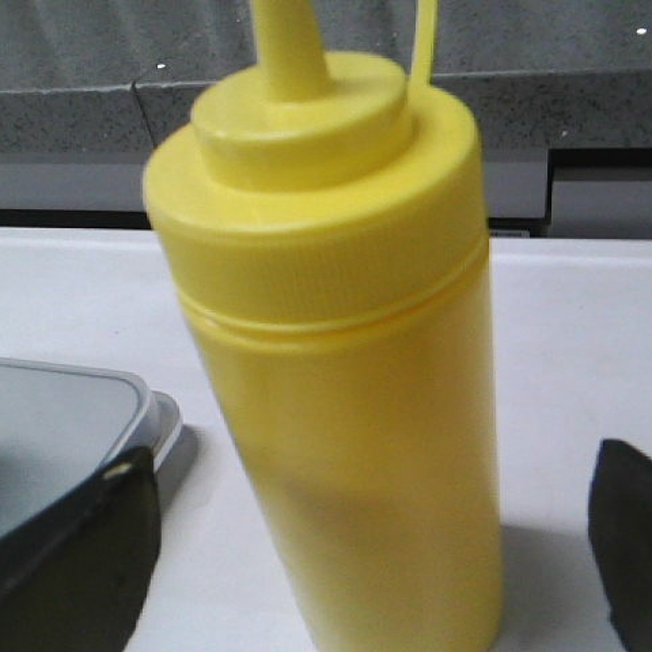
The TCP reaches the bottle @ (353, 382) after a tool-frame translation of 0.6 cm to the left, 2.1 cm up and 0.1 cm forward.
